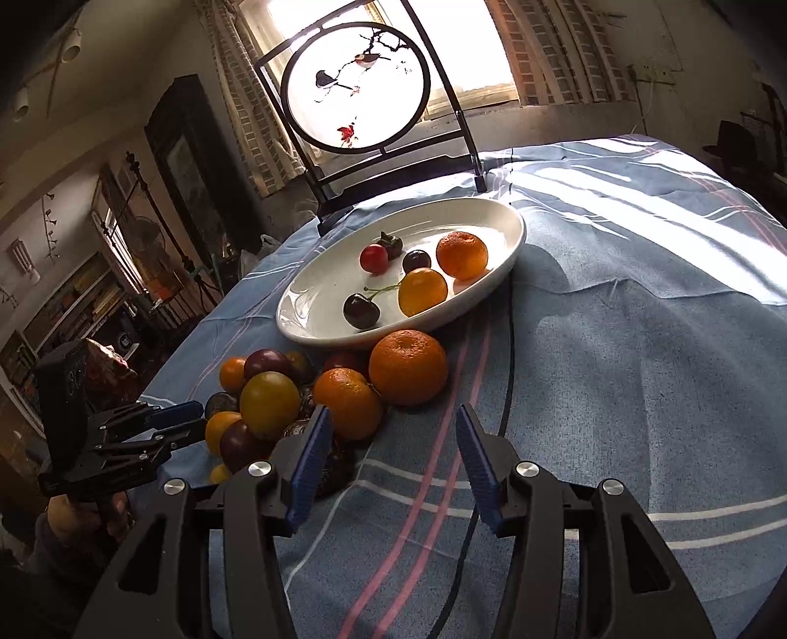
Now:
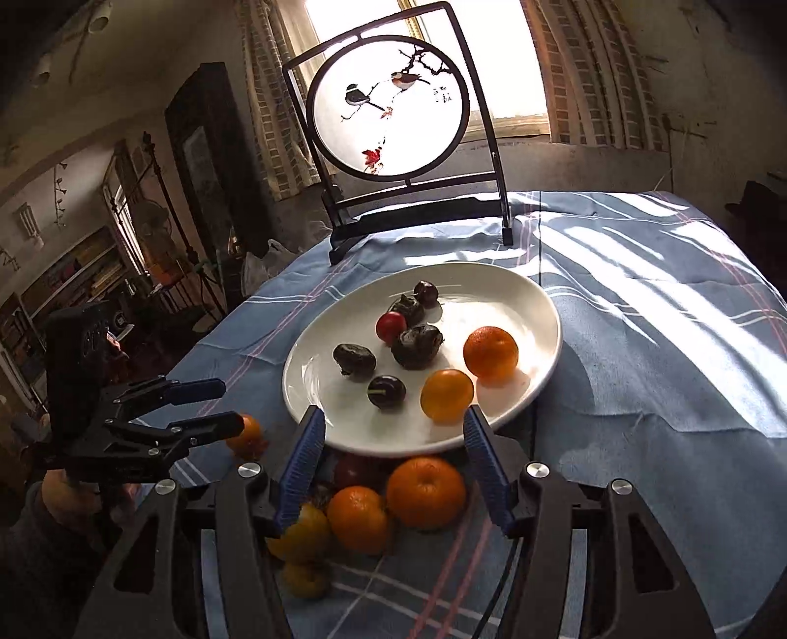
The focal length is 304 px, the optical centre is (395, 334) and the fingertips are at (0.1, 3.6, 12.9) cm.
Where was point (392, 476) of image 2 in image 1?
[373, 351]
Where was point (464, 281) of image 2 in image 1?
[438, 217]
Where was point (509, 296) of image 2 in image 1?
[479, 219]
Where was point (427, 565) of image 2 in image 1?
[418, 442]
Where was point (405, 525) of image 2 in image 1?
[391, 404]
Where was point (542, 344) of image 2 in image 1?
[509, 242]
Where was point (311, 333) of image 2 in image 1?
[302, 274]
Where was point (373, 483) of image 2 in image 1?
[357, 367]
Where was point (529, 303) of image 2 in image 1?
[497, 218]
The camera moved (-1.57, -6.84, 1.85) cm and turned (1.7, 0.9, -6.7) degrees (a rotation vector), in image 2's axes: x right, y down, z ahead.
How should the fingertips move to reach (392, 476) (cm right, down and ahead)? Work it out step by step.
In image 1: (373, 351)
Lens distortion: too large to triangulate
Depth: about 16.2 cm
Right of the camera: about -0.2 cm
Down from the camera: about 8.2 cm
From the fingertips = (right, down, depth) - fingertips = (-0.2, 8.2, 16.2) - (0.1, 3.6, 12.9) = (-0.3, 4.6, 3.3) cm
Would closing now pinch that exact spot? no
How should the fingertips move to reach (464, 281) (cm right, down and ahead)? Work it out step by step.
In image 1: (438, 217)
Lens distortion: too large to triangulate
Depth: about 34.2 cm
Right of the camera: about 8.0 cm
Down from the camera: about -6.2 cm
From the fingertips = (right, down, depth) - fingertips = (8.0, -6.2, 34.2) - (0.1, 3.6, 12.9) = (7.9, -9.8, 21.3) cm
Would closing now pinch that exact spot? no
